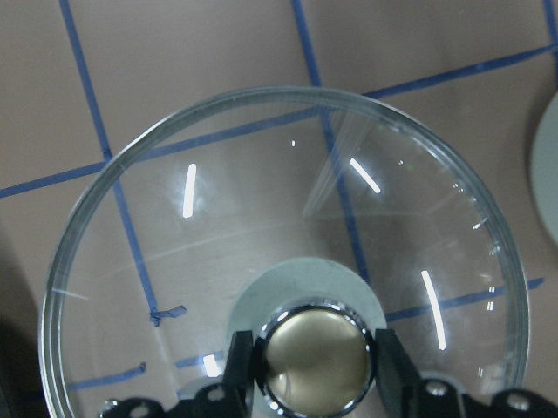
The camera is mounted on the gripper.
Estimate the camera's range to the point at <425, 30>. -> 0.408 m
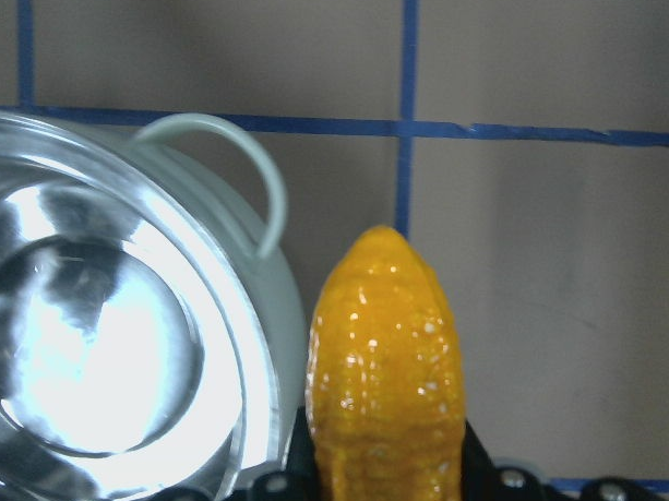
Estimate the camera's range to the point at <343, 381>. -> 0.126 m
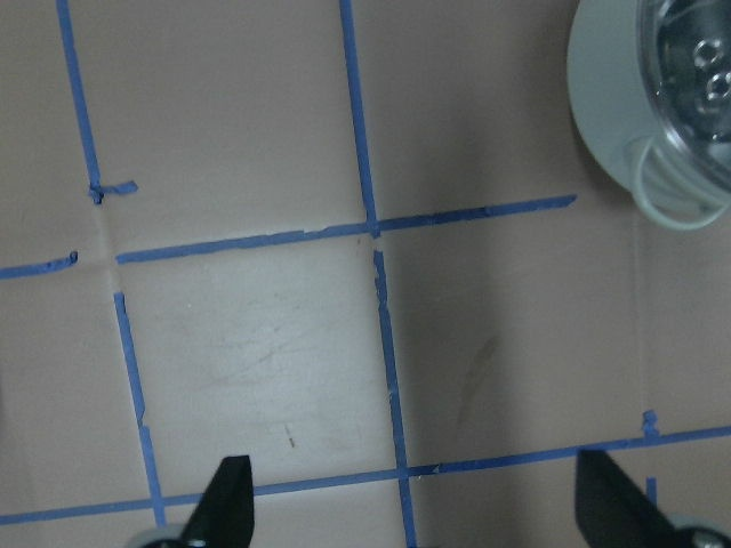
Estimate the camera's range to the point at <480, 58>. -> 0.456 m
